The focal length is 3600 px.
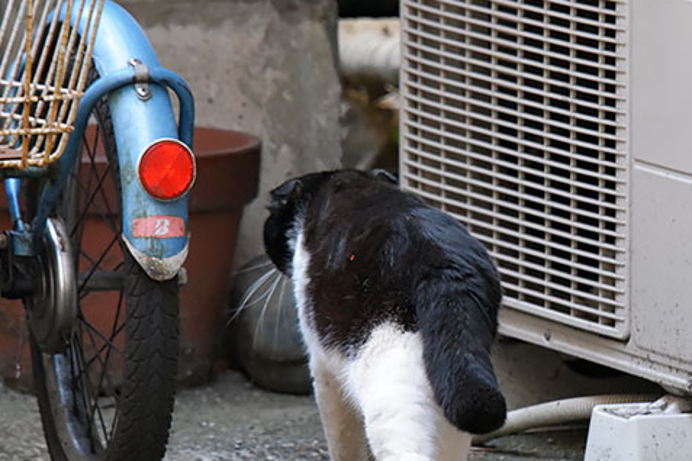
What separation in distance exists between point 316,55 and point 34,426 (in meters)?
2.24

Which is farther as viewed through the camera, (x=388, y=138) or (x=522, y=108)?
(x=388, y=138)

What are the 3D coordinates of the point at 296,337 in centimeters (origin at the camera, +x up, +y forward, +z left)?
(-29, 979, 13)

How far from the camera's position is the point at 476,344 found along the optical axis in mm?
6065

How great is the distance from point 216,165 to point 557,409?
1.53 m

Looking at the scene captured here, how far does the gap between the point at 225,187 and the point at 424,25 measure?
1.12m

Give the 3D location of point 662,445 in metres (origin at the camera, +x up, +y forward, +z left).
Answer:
(-0.45, 7.54, -0.66)

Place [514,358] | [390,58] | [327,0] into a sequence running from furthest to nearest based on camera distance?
[390,58]
[327,0]
[514,358]

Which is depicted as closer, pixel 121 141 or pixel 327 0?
pixel 121 141

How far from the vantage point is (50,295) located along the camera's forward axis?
6.56 metres

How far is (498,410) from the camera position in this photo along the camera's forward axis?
5.91 m

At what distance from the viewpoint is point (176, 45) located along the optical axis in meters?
10.6

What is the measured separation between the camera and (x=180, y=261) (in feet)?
21.3

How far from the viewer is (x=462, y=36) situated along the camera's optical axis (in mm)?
8648

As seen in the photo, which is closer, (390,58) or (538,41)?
(538,41)

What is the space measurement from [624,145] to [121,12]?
1.21m

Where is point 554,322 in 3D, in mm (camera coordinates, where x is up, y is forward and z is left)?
(-210, 8207, -476)

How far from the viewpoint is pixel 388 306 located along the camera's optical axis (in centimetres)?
633

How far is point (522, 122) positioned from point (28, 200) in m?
1.36

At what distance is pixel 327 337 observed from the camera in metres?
6.67

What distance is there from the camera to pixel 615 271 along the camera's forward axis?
7.83 metres

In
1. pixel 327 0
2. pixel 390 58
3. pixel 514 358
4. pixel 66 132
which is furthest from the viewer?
pixel 390 58

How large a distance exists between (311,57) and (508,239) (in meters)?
2.39
